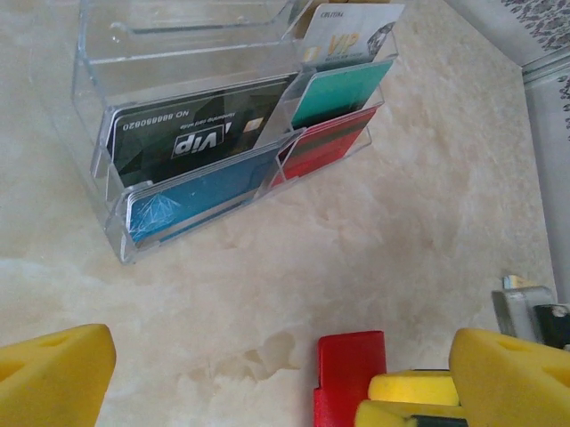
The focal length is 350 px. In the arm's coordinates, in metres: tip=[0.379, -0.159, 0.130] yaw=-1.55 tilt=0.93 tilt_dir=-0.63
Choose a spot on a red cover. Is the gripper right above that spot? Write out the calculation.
Red cover: at (351, 358)
Going straight down, the gripper lands at: (140, 321)
Error right in the image ≈ 0.145 m
Error up in the image ≈ -0.028 m
Image right, in the arm's axes = (cos(yaw), sin(yaw)) = (cos(-1.55), sin(-1.55)) = (0.021, -1.000)
Image up, in the arm's axes = (-sin(yaw), cos(yaw)) = (1.000, 0.021)
Move = error right × image right + error up × image up = 0.145 × (0.021, -1.000) + (-0.028) × (1.000, 0.021) = (-0.025, -0.146) m
Goal = tip + move = (0.379, -0.159) + (-0.025, -0.146) = (0.354, -0.305) m
Distance to move = √((-0.025)² + (-0.146)²) = 0.148 m
Lined up (within 0.02 m)? 0.148 ≥ 0.02, so no
